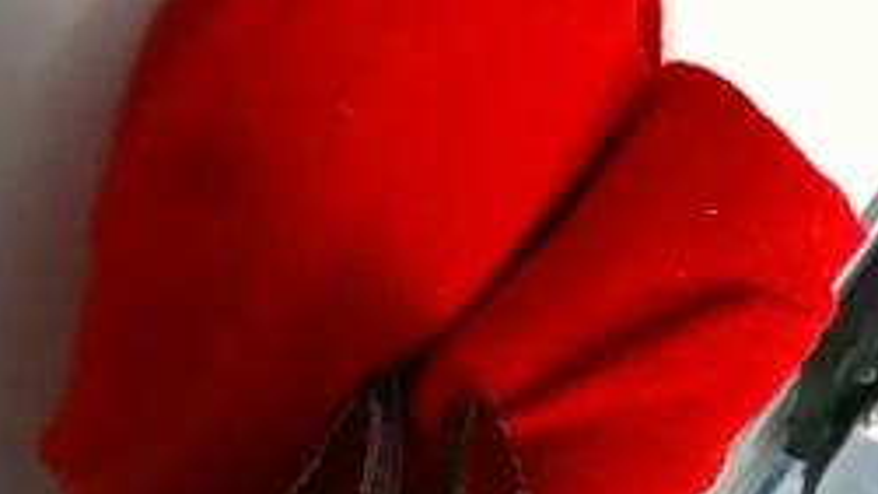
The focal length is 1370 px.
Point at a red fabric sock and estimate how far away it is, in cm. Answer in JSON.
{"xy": [652, 327], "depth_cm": 15.1}
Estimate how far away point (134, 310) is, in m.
0.112
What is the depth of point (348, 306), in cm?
13.0
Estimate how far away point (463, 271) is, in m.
0.142
